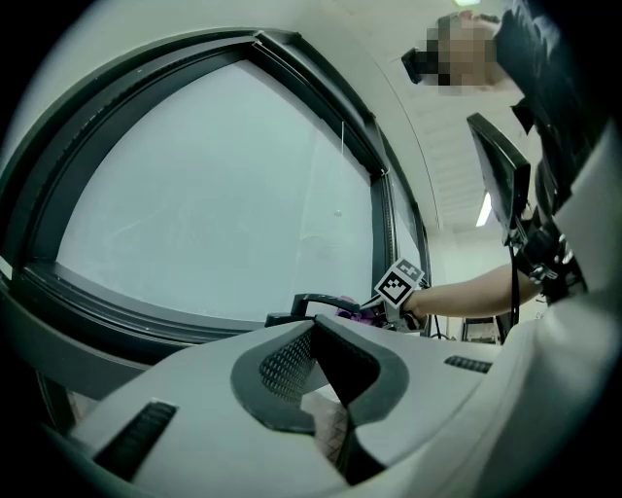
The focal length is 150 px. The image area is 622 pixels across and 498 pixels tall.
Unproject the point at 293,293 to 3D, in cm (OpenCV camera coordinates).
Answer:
(-4.0, 9.3, 29.4)

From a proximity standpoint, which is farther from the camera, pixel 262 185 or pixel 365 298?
pixel 365 298

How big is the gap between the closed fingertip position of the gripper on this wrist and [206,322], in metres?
0.187

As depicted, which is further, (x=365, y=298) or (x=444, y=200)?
(x=444, y=200)

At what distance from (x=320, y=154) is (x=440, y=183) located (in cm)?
200.7

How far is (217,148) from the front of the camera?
21.5cm

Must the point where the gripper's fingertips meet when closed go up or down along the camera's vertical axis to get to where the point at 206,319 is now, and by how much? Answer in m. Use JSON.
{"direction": "down", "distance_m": 0.052}

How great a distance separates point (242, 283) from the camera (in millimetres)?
228

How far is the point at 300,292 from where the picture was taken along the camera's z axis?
308mm

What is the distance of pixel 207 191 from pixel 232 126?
170mm

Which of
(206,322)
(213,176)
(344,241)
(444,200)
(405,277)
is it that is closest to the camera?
(206,322)

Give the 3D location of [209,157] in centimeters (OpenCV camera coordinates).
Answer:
(-18.4, -16.4, 20.6)

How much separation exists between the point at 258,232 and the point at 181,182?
0.156m

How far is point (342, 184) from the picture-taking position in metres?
0.504

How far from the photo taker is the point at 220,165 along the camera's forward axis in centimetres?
22.0

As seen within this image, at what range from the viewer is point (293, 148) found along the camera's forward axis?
35.8cm

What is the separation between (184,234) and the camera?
0.174 metres

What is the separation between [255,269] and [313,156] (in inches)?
14.89

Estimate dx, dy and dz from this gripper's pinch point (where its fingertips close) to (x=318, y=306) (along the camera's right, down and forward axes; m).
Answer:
(0.006, 0.086, 0.224)

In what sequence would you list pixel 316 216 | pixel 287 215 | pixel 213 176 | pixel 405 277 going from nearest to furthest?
1. pixel 213 176
2. pixel 405 277
3. pixel 287 215
4. pixel 316 216

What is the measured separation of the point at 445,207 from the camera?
5.791ft

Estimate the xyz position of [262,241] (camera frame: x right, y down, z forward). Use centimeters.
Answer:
(-9.3, -1.3, 26.6)

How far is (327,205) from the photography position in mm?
418

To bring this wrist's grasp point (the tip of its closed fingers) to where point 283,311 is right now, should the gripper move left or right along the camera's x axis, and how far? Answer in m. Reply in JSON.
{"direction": "left", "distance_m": 0.065}

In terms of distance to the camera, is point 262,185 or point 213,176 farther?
point 262,185

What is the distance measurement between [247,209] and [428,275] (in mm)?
2104

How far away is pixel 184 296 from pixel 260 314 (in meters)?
0.129
